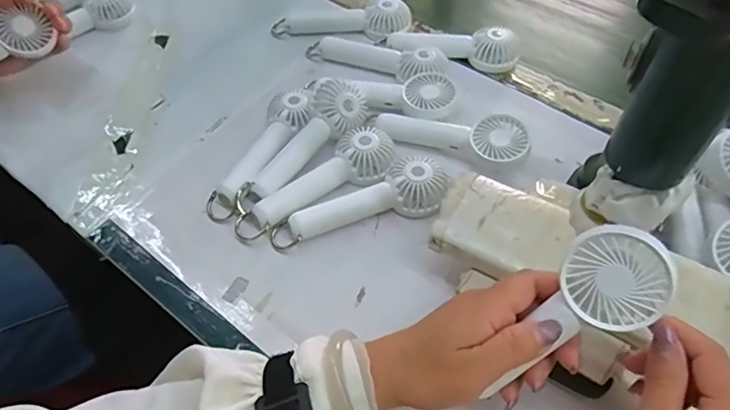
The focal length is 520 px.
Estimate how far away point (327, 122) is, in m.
0.479
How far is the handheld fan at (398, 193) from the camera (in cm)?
45.9
